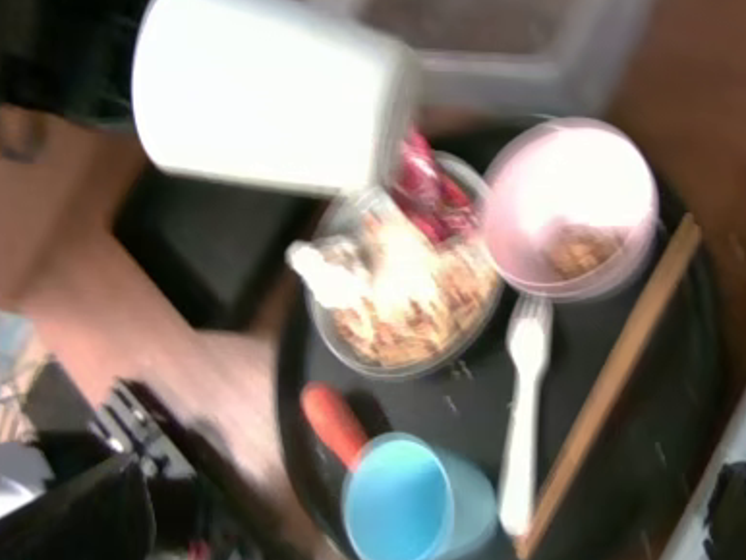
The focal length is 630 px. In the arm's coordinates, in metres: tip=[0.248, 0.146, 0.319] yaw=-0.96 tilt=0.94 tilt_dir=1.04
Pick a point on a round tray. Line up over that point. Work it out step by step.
Round tray: pixel (621, 508)
Going straight down, the gripper lands at: (717, 519)
Error right in the image ≈ -0.054 m
Error up in the image ≈ 0.007 m
Image right, in the arm's axes = (cos(yaw), sin(yaw)) = (cos(-0.96), sin(-0.96)) = (0.574, -0.819)
Image up, in the arm's axes = (-sin(yaw), cos(yaw)) = (0.819, 0.574)
Move = error right × image right + error up × image up = -0.054 × (0.574, -0.819) + 0.007 × (0.819, 0.574) = (-0.025, 0.048) m
New position = tip + move = (0.248, 0.146) + (-0.025, 0.048) = (0.223, 0.194) m
Distance to move = √((-0.025)² + 0.048²) = 0.054 m
Already lined up (within 0.02 m)? 0.054 ≥ 0.02, so no
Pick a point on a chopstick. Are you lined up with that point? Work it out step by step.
Chopstick: pixel (677, 255)
Going straight down, the gripper lands at: (717, 519)
Error right in the image ≈ 0.003 m
Error up in the image ≈ 0.159 m
Image right, in the arm's axes = (cos(yaw), sin(yaw)) = (cos(-0.96), sin(-0.96)) = (0.574, -0.819)
Image up, in the arm's axes = (-sin(yaw), cos(yaw)) = (0.819, 0.574)
Move = error right × image right + error up × image up = 0.003 × (0.574, -0.819) + 0.159 × (0.819, 0.574) = (0.132, 0.089) m
New position = tip + move = (0.248, 0.146) + (0.132, 0.089) = (0.380, 0.235) m
Distance to move = √(0.132² + 0.089²) = 0.159 m
Lined up (within 0.02 m)? 0.159 ≥ 0.02, so no
